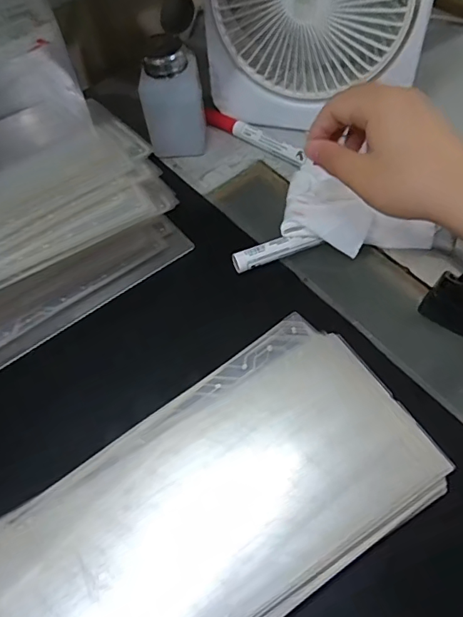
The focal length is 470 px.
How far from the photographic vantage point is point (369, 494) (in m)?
0.278

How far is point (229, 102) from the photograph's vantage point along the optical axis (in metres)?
0.489

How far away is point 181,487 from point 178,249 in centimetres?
20.3

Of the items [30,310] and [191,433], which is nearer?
[191,433]

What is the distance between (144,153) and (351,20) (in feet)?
0.672

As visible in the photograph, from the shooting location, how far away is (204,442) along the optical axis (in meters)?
0.299

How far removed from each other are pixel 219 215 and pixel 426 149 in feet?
0.645

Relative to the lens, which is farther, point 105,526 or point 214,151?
point 214,151

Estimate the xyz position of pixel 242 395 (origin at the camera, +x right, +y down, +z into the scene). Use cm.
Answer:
(0.7, 5.8, 31.5)

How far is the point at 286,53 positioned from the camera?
1.410 ft

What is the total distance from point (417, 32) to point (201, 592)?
43.5 centimetres

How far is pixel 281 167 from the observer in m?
0.466

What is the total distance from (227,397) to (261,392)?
23 mm

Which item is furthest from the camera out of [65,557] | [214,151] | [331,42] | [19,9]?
[214,151]

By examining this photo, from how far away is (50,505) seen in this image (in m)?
0.289

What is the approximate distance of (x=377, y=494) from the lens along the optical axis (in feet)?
0.912

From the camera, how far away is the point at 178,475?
0.950 feet

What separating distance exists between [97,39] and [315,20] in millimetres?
303

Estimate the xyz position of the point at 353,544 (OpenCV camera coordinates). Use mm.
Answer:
(69, 134, 269)

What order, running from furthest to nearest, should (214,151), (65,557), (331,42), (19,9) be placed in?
(214,151), (331,42), (19,9), (65,557)

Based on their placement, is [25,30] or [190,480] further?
[25,30]

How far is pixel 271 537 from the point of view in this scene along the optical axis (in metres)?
0.266

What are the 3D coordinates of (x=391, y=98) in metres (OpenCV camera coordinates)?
(0.100, -0.132, 0.298)
